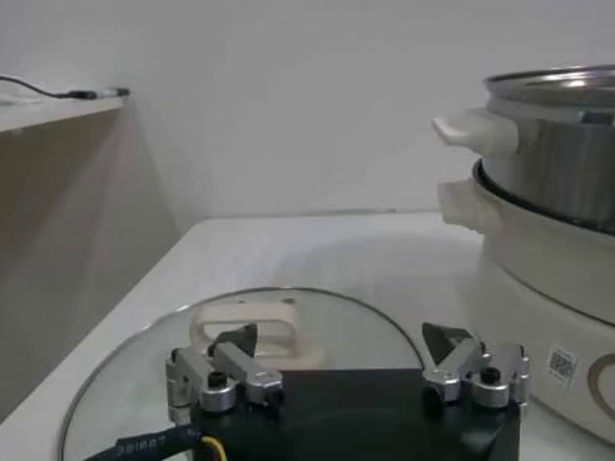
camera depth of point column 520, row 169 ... 0.260 m
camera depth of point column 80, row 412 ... 0.327 m
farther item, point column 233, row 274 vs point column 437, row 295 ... point column 233, row 274
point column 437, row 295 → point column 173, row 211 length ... 0.492 m
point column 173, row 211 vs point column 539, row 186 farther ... point column 173, row 211
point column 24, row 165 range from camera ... 0.739 m
